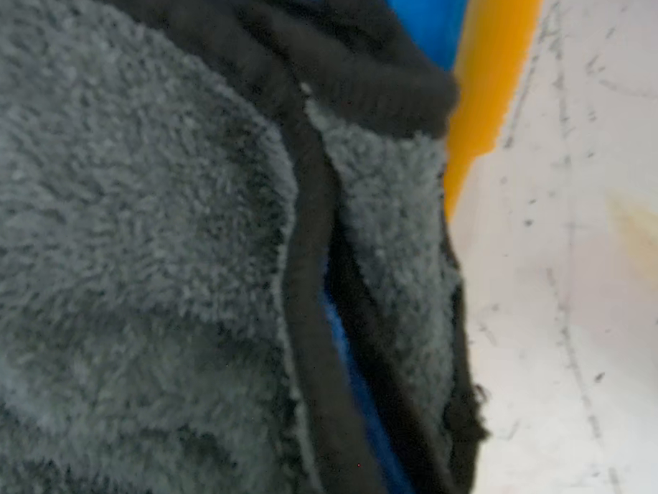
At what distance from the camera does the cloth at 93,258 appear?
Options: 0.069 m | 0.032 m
0.069 m
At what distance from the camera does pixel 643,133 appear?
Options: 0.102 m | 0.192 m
0.192 m
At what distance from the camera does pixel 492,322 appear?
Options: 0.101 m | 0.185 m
0.185 m
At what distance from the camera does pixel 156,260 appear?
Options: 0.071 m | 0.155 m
0.071 m
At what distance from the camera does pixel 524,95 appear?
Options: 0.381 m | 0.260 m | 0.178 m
0.178 m
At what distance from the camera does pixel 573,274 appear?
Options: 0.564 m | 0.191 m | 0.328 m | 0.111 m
0.191 m
